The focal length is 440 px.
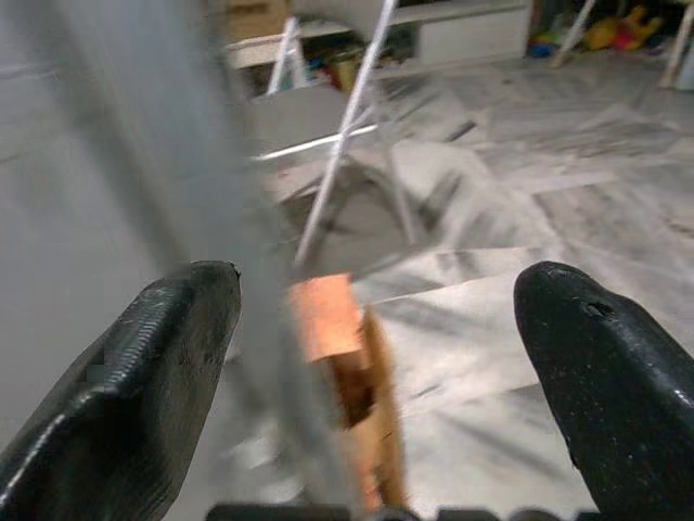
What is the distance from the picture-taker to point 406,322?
3.357 feet

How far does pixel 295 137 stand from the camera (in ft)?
3.130

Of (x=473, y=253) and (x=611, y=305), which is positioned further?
(x=473, y=253)

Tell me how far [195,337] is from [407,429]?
2.788 feet

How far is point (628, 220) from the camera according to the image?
3.908 feet

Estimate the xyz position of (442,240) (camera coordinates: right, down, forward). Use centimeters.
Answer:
(25.4, -5.2, 121.6)

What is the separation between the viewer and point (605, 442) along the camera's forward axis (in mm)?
68

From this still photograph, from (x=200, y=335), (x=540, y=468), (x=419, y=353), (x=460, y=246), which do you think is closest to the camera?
(x=200, y=335)

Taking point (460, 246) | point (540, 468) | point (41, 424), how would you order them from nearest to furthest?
point (41, 424), point (540, 468), point (460, 246)

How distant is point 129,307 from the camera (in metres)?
0.072

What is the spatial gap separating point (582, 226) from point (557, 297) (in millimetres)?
1263

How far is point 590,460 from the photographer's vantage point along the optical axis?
7.3 centimetres

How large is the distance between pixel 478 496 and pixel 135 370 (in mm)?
845

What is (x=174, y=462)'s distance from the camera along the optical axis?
0.231 feet

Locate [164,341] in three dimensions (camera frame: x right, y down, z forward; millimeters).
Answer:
(-28, 12, 66)

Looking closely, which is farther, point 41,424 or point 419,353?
point 419,353

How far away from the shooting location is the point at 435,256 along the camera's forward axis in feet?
3.844

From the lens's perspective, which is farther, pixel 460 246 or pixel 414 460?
pixel 460 246

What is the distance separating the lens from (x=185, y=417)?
74 mm

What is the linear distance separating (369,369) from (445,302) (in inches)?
12.33

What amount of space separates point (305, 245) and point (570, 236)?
70.9 centimetres

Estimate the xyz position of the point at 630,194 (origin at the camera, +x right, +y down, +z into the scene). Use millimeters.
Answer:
(810, -187, 1272)
